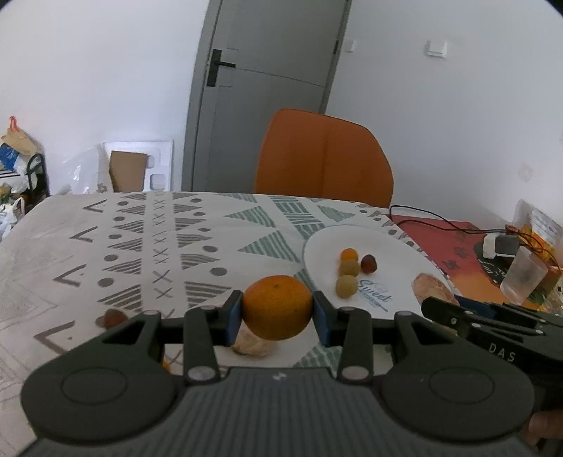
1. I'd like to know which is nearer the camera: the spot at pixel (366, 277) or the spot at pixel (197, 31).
The spot at pixel (366, 277)
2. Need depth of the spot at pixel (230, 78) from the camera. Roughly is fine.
1.34 metres
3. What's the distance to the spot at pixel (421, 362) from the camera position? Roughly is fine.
0.06 metres
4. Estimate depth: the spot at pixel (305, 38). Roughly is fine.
1.32 metres
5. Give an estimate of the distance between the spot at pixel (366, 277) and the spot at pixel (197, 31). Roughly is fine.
1.57 metres
